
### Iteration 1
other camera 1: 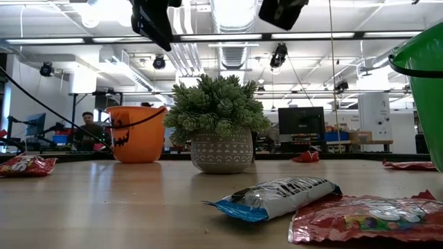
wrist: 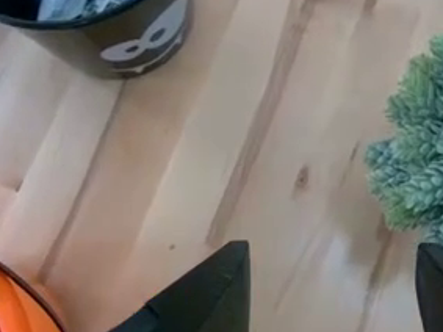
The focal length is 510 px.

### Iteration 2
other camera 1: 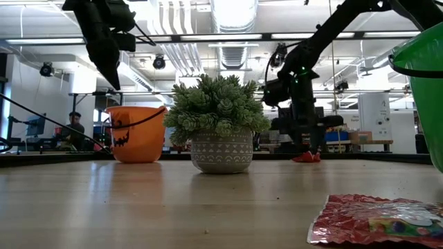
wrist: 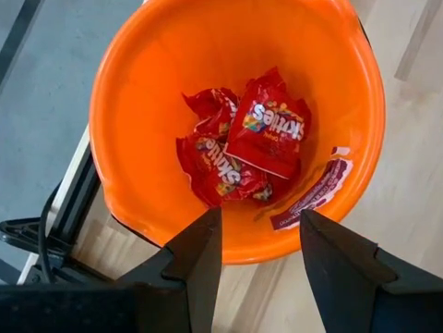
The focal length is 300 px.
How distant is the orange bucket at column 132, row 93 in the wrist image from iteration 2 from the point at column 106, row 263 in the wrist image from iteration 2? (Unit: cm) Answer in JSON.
{"estimate_cm": 19.8}
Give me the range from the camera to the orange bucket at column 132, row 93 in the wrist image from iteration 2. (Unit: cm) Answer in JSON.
{"estimate_cm": 20.1}
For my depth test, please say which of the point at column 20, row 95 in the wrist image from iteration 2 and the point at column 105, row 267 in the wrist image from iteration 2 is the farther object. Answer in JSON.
{"estimate": "point at column 20, row 95 in the wrist image from iteration 2"}
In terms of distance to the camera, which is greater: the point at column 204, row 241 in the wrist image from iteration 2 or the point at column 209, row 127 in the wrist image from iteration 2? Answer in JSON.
{"estimate": "point at column 209, row 127 in the wrist image from iteration 2"}
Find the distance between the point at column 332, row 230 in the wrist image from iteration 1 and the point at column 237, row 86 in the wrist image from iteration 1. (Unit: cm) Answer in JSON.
{"estimate_cm": 12.4}
